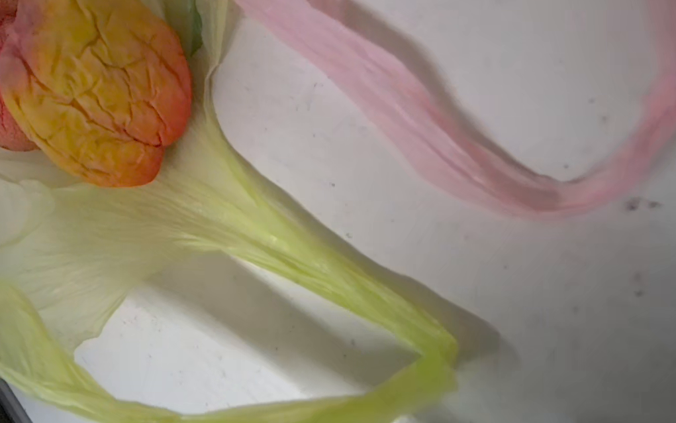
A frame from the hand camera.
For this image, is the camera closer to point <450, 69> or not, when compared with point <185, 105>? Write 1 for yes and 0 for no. 1
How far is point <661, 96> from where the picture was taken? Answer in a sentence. The distance from the camera to point <661, 96> comes out to 12.1cm.
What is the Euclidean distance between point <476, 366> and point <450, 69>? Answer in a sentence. Point <476, 366> and point <450, 69> sit about 8.3cm from each other.
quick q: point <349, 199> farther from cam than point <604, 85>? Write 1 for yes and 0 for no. 1
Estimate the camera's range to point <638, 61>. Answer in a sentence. From where the picture was taken, point <638, 61> is about 12.4cm away.
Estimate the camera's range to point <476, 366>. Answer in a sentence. Point <476, 366> has a depth from the camera of 13.1cm.
